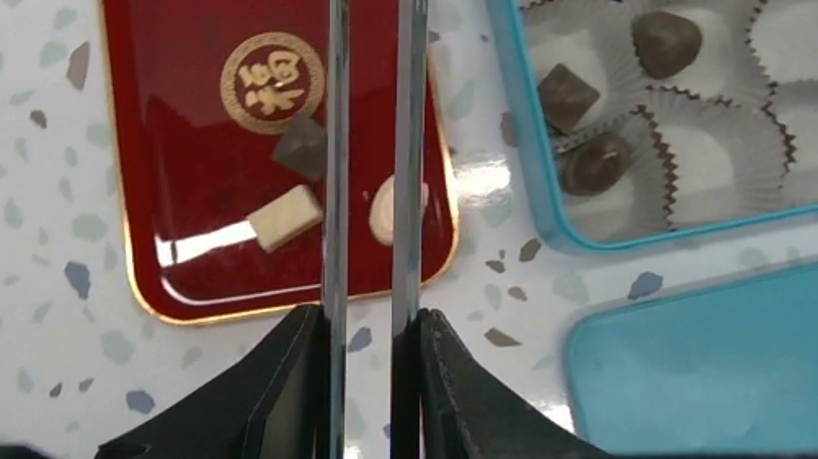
Hit the lid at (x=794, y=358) sideways toward the farthest side edge of the frame. Which way is that, left or right?
1: right
2: left
Answer: 2
If the picture were rotated 90 degrees to the right, would the dark chocolate at (x=666, y=40) sit below or above the lid?
1: above
2: below
Answer: 1
To slide the dark chocolate at (x=666, y=40) away from the centre of the photo, which side of it should I push, left or right?
1: left
2: right
Answer: 1
